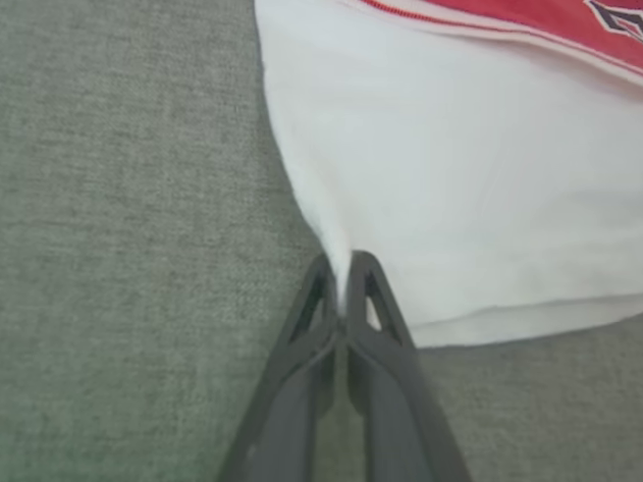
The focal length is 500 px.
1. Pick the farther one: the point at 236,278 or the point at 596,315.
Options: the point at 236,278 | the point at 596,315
the point at 596,315
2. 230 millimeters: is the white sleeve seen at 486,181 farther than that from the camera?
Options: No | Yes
No
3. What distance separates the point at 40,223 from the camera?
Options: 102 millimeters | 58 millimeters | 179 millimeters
102 millimeters
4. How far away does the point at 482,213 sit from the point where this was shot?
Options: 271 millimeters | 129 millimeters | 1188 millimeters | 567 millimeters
129 millimeters
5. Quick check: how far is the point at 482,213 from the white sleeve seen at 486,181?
10 millimeters
